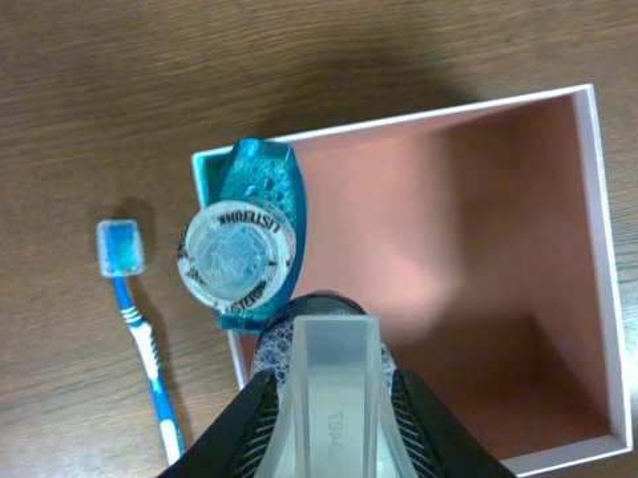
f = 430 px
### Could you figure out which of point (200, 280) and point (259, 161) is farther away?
point (259, 161)

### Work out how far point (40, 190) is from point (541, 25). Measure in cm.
35.3 centimeters

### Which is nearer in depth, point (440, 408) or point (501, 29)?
point (440, 408)

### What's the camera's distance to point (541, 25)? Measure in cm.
28.2 centimeters

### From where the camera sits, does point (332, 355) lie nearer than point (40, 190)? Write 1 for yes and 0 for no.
1

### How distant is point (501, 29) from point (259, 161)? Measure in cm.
22.0 centimeters

